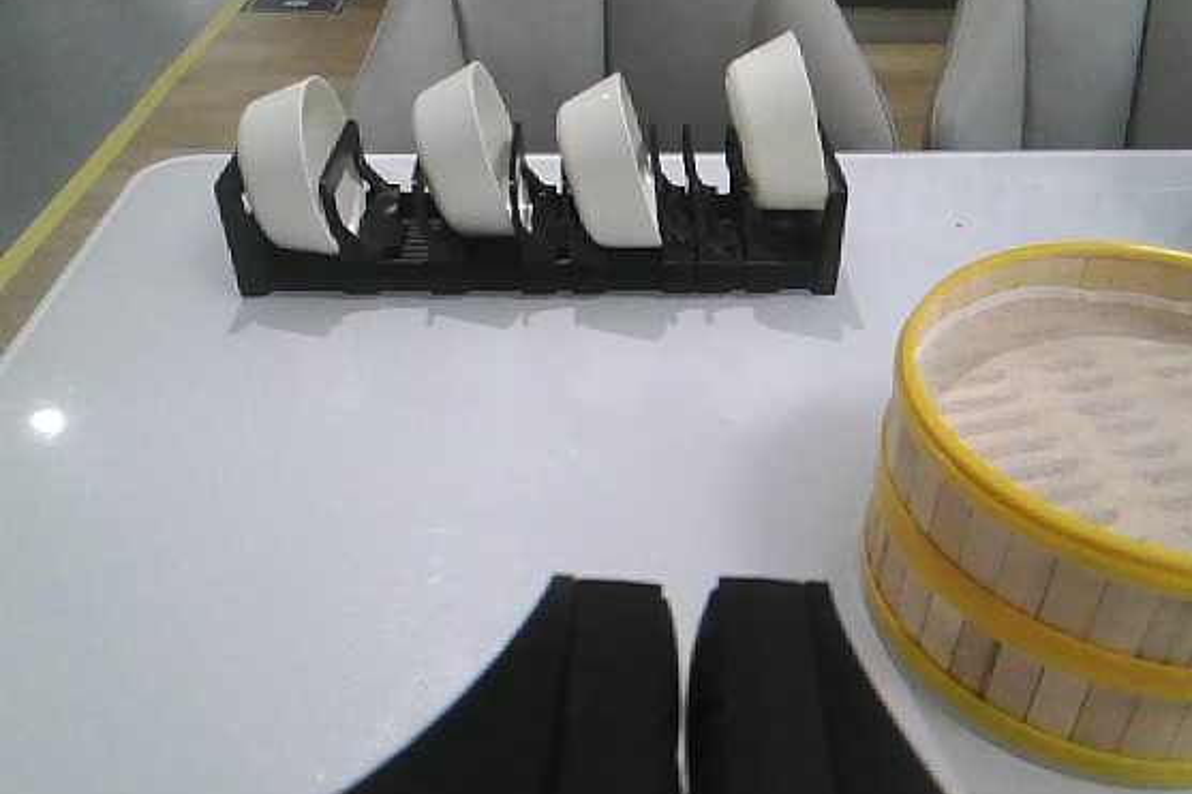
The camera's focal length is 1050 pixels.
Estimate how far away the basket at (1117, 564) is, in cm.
49.1
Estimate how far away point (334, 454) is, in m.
0.583
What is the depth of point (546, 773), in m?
0.080
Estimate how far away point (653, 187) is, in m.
0.759
